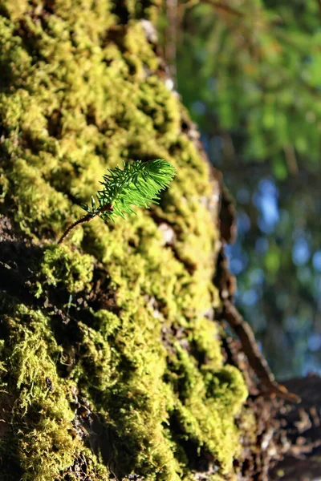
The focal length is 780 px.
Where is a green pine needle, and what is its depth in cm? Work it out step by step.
Pixel: (131, 187)
Endpoints: (87, 212), (172, 165)
Apparent size = sqrt((172 - 87)^2 + (212 - 165)^2) = 97 px
Real size ≈ 4.6 cm
Depth = focal length * real size / apparent size = 780 * 4.6 / 97 = 37.0 cm
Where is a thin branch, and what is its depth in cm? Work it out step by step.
Pixel: (255, 353)
Endpoints: (223, 300), (290, 402)
Apparent size = sqrt((290 - 223)^2 + (402 - 300)^2) = 122 px
Real size ≈ 7.6 cm
Depth = focal length * real size / apparent size = 780 * 7.6 / 122 = 48.6 cm
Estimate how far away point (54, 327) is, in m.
0.39
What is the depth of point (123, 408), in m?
0.39
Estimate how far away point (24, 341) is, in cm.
37.1
